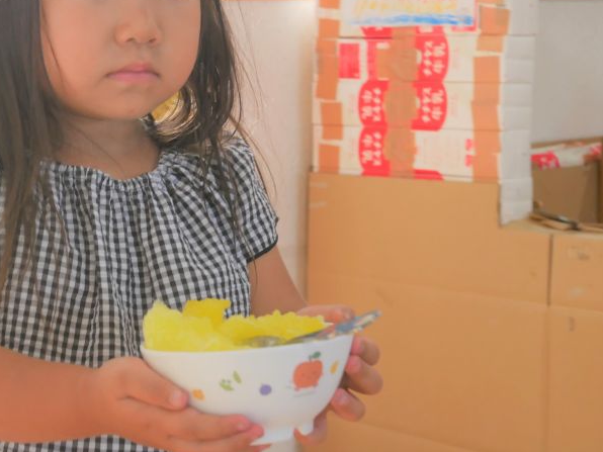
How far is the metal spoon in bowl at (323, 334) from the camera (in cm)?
88.7
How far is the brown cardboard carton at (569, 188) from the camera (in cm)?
265.2
